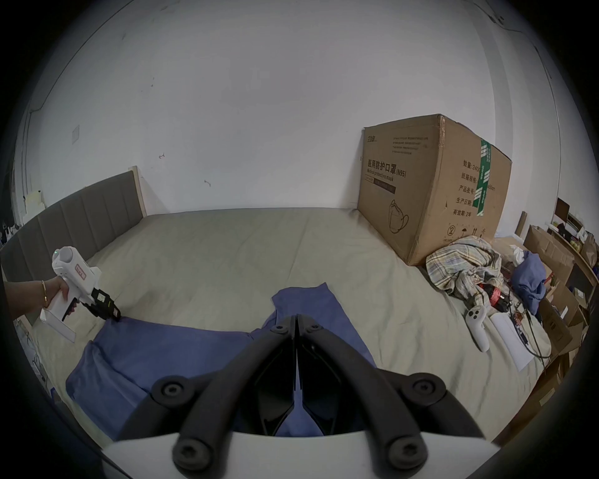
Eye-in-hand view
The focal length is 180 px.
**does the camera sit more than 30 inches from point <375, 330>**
no

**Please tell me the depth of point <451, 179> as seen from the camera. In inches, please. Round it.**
15 inches

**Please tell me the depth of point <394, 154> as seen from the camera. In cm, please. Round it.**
59 centimeters

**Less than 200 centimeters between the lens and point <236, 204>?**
yes

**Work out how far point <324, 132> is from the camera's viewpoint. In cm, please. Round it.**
85 centimeters

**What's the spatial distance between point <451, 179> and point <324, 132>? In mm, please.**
700 millimeters

